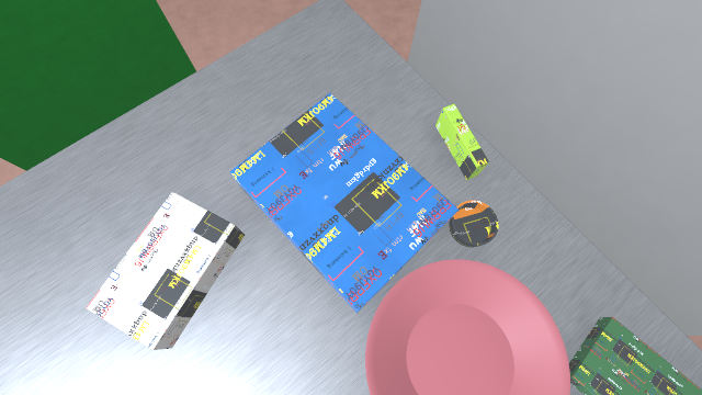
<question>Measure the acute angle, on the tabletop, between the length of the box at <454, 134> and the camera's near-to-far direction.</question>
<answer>Approximately 26 deg</answer>
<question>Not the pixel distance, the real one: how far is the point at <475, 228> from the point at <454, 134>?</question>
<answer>Approximately 13.3 cm</answer>
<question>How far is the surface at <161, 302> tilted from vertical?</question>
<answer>Approximately 90 deg</answer>
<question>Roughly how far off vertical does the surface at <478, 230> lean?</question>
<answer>Approximately 90 deg</answer>
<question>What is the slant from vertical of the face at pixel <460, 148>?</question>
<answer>Approximately 1 deg</answer>
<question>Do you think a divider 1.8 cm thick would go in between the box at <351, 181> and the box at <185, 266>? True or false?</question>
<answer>True</answer>
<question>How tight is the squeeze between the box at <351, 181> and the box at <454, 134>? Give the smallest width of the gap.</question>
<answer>Approximately 6.8 cm</answer>
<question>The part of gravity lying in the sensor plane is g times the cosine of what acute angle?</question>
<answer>Approximately 70 deg</answer>
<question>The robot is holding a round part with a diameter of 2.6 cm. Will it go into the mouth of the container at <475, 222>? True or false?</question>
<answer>True</answer>
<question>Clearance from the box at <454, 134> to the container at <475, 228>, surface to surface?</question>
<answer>Approximately 3.9 cm</answer>
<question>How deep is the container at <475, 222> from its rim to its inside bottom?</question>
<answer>Approximately 1.9 cm</answer>
